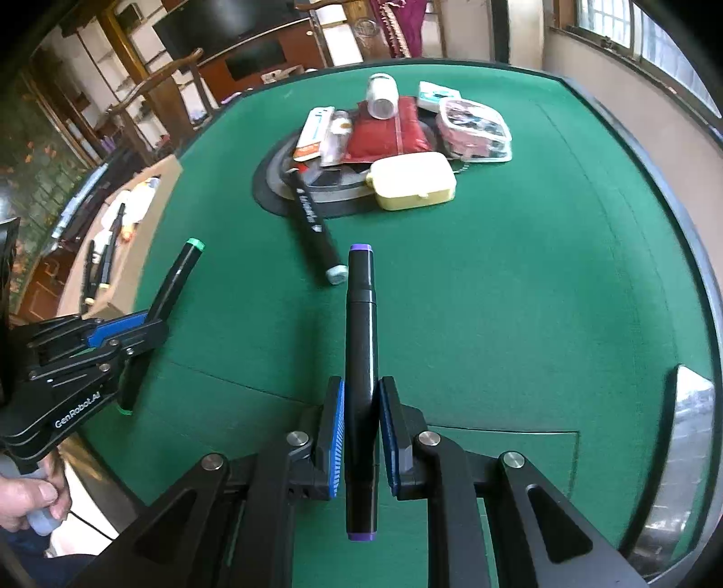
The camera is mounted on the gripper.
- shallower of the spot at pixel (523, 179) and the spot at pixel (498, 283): the spot at pixel (498, 283)
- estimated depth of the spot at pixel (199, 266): 24 centimeters
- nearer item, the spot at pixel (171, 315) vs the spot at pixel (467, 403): the spot at pixel (467, 403)
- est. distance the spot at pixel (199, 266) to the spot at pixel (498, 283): 26 centimeters
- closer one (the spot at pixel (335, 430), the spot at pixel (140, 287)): the spot at pixel (335, 430)
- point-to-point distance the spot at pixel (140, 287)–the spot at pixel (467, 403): 35 centimeters
